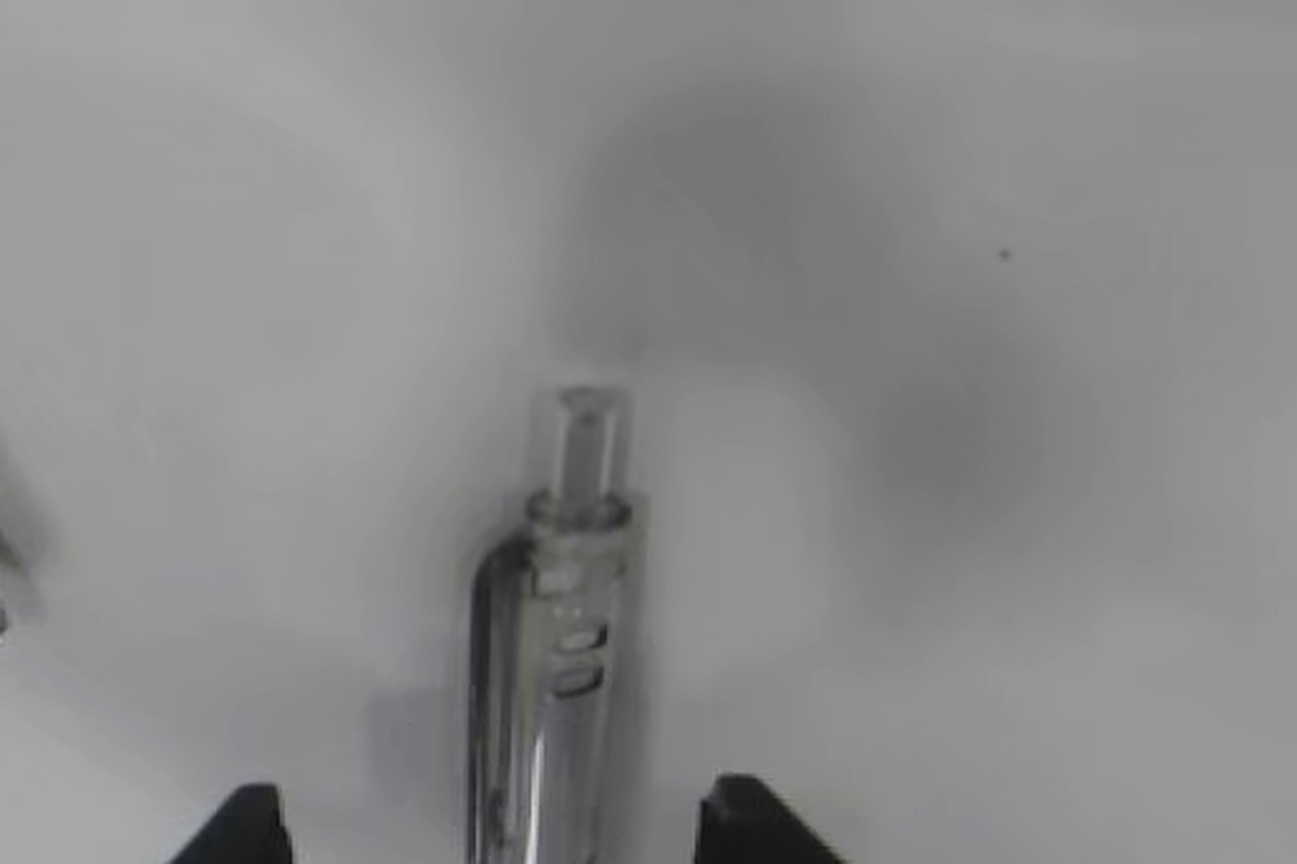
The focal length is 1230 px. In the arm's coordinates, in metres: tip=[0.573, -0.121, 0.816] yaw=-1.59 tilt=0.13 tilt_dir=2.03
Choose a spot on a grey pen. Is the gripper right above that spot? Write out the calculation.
Grey pen: at (542, 754)
Going straight down, the gripper lands at: (498, 722)
Offset right in the picture ~ 0.005 m
Offset up in the picture ~ -0.003 m
Picture right, in the arm's axes = (cos(yaw), sin(yaw)) = (cos(-1.59), sin(-1.59)) = (-0.019, -1.000)
Picture up, in the arm's axes = (-sin(yaw), cos(yaw)) = (1.000, -0.019)
Move = offset right * picture right + offset up * picture up = 0.005 * (-0.019, -1.000) + (-0.003) * (1.000, -0.019) = (-0.003, -0.005) m
New position = tip + move = (0.573, -0.121) + (-0.003, -0.005) = (0.570, -0.126) m
Length of the move = sqrt((-0.003)**2 + (-0.005)**2) = 0.006 m
Lined up (within 0.02 m)? 0.006 < 0.02, so yes
